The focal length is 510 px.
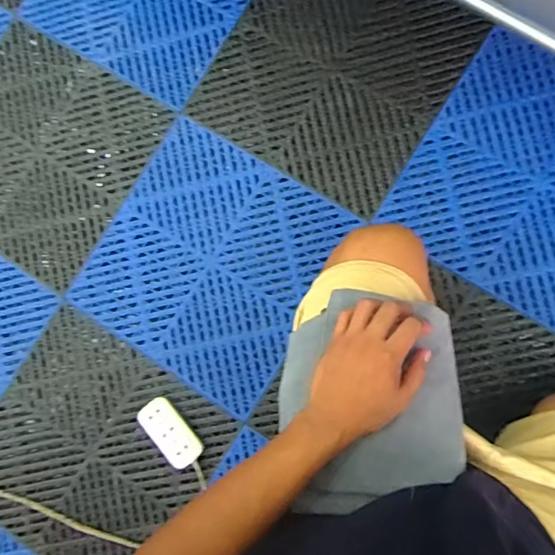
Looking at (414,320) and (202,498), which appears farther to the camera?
(414,320)

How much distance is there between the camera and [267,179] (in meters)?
0.891

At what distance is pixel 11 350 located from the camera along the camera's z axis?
0.935 meters

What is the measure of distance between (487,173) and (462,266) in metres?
0.160

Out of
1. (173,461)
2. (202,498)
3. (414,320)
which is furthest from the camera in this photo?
(173,461)

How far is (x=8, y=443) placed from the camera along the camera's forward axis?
2.972 ft

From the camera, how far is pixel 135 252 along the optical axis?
0.912 metres

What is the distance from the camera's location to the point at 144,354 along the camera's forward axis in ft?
2.919

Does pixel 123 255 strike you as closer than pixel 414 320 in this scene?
No

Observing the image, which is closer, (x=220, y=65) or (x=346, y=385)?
(x=346, y=385)

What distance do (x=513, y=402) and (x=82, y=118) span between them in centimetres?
90.6

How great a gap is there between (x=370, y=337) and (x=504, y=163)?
1.625ft

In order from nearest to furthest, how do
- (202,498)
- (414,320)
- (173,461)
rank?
1. (202,498)
2. (414,320)
3. (173,461)

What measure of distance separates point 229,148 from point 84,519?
0.695m

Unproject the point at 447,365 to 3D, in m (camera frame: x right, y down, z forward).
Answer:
(0.187, 0.097, 0.561)

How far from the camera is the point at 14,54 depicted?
0.973 m

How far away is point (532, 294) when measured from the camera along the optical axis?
817 mm

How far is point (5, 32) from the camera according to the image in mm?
982

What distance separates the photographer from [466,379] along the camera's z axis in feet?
2.697

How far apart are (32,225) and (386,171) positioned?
2.129 ft

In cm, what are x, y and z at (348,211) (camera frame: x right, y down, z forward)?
(12.0, -11.2, 86.3)

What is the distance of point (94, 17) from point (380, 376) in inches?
34.36

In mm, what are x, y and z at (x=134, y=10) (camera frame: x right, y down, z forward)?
(-267, -496, 946)
